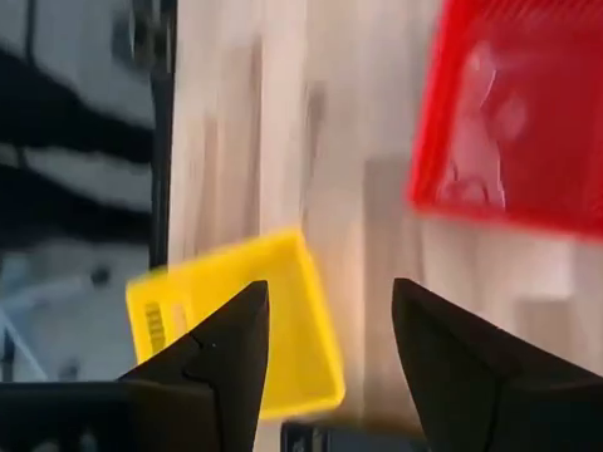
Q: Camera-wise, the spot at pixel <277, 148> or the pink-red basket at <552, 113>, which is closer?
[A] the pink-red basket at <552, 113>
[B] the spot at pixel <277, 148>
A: A
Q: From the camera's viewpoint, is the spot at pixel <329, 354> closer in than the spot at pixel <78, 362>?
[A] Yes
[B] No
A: A
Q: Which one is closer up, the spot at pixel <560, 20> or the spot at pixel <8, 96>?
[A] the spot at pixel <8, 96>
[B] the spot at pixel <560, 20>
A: B
